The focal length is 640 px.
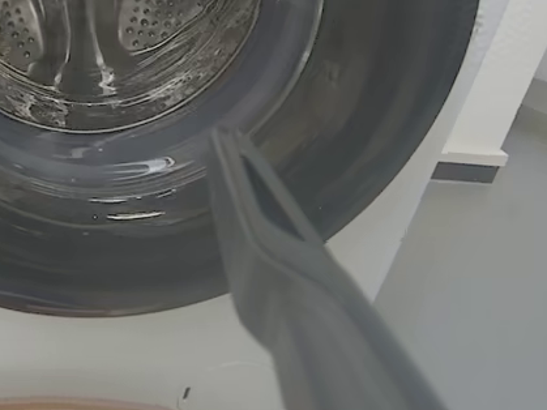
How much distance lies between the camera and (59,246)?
48.5cm

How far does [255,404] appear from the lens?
2.381 ft

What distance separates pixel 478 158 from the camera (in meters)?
1.483

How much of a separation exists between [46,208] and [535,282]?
97.4cm

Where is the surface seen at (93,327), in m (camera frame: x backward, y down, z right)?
(-0.586, 0.113, -0.163)

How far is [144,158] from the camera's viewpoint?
1.726 feet

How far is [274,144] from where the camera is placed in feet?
1.657

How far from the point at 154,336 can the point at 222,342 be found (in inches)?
2.71

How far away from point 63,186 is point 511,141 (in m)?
1.448

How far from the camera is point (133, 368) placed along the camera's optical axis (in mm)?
636

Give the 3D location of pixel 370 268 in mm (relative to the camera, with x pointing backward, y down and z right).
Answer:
(-645, 56, 85)

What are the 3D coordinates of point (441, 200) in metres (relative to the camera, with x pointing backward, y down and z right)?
(-1.391, -0.016, 0.322)

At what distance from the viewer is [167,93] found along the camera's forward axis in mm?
519

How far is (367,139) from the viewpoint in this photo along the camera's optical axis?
501mm

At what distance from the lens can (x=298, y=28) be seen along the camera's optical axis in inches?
18.62
